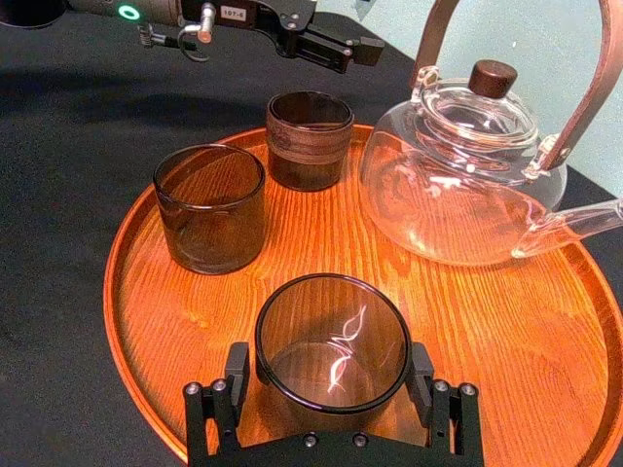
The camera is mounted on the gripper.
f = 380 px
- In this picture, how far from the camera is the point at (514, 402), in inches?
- 8.2 in.
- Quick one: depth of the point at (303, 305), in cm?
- 18.8 cm.
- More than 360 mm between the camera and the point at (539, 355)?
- No.
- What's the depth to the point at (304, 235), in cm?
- 28.8 cm.
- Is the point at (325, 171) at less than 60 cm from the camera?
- Yes.
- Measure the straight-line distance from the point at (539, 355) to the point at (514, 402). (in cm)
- 4.0 cm.
